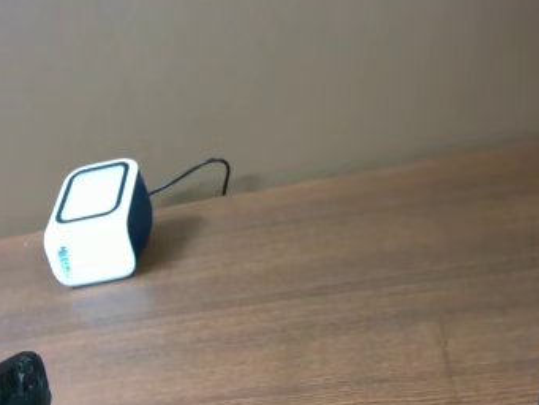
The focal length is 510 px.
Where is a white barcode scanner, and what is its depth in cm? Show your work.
Pixel: (101, 217)
Endpoints: (46, 232), (150, 213)
Size in pixels = sqrt((150 - 46)^2 + (232 - 213)^2) = 106 px
Physical size ≈ 10.7 cm
Depth = focal length * physical size / size in pixels = 510 * 10.7 / 106 = 51.5 cm
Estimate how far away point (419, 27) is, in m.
0.574
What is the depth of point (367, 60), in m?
0.592
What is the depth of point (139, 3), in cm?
57.3
